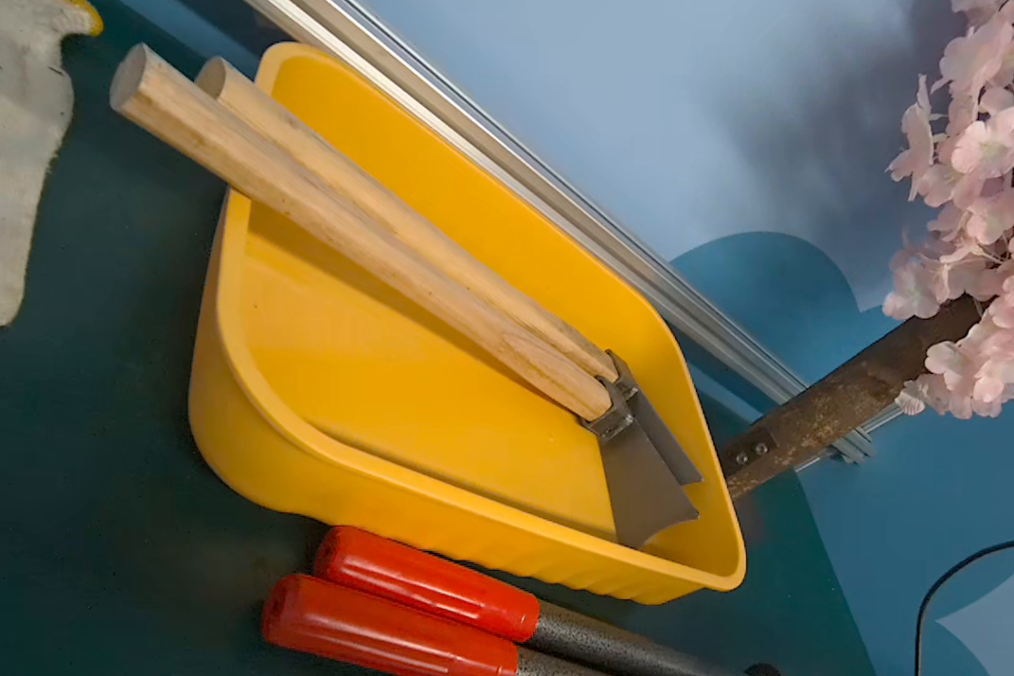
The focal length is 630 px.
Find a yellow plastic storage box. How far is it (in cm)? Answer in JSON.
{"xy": [356, 422], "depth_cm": 31.7}
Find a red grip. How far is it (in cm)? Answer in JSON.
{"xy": [325, 619], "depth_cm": 23.9}
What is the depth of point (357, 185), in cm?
28.2
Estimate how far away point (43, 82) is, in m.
0.265
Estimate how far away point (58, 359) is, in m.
0.231
